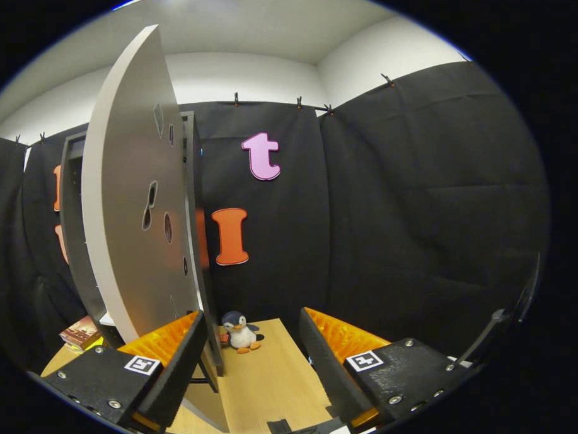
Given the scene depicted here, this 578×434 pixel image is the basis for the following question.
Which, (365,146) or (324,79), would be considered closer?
(365,146)

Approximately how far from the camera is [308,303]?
40.87 inches

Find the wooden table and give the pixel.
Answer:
(263,383)

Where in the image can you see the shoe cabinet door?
(128, 200)

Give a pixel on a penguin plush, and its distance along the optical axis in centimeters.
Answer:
[240,331], 69.4 centimeters

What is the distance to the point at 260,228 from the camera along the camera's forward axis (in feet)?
3.141

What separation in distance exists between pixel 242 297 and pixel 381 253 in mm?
700

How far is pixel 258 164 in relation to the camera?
93.8 cm

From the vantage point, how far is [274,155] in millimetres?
967

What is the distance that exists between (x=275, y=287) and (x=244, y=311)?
21.9 cm

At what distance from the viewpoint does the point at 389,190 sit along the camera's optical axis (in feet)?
2.597

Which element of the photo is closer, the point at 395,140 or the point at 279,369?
the point at 279,369

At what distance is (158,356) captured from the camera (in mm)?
66

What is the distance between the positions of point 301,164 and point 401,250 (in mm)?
655

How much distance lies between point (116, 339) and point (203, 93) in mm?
1556

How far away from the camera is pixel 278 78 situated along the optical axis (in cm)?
121.9

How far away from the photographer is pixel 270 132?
0.953 meters

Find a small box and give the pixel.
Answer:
(80, 333)

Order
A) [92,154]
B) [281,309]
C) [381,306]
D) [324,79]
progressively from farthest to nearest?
[324,79], [281,309], [381,306], [92,154]

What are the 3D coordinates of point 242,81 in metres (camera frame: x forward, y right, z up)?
(1.123, -0.266, 1.102)

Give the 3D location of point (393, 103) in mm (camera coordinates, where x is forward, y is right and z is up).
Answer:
(662, 467, 548)
